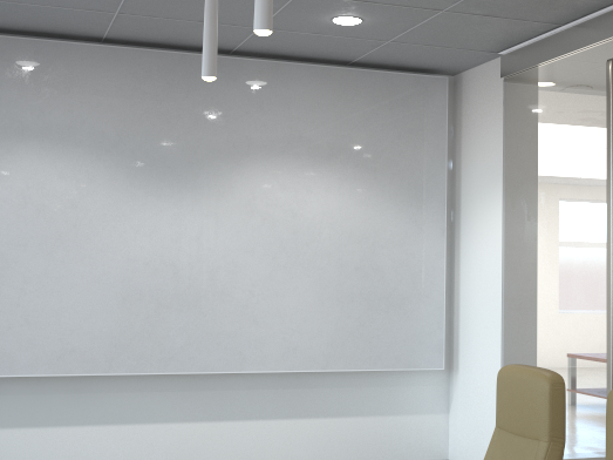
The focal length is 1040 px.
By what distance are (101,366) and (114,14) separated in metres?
2.57

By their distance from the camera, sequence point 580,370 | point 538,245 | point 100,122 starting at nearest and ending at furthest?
point 580,370, point 538,245, point 100,122

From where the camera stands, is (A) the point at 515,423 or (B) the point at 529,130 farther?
(B) the point at 529,130

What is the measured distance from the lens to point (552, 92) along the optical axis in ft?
23.9

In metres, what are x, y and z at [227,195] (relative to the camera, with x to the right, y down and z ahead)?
(-0.61, -0.27, 8.18)

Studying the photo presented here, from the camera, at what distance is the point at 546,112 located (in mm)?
7350

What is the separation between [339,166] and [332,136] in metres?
0.25

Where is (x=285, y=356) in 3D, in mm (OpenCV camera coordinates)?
(-160, 988, 8268)

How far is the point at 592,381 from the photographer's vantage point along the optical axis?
263 inches

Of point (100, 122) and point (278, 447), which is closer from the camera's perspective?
point (100, 122)

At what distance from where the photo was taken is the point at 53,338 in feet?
25.5

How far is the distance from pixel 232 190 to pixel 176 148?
543mm

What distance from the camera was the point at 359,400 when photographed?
28.4 feet

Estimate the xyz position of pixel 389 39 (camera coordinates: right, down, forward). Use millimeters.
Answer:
(621, -1422, 7685)

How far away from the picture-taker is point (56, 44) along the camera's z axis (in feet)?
25.7

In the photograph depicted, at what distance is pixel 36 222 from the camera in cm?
776

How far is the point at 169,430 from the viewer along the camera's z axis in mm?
8198

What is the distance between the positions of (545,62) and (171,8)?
2674 millimetres

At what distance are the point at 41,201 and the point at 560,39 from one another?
3.93m

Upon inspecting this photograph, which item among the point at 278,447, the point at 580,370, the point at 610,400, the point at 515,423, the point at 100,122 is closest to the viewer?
the point at 610,400

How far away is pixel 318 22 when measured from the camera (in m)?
7.25

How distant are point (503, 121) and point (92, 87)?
124 inches

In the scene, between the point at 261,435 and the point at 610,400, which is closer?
the point at 610,400
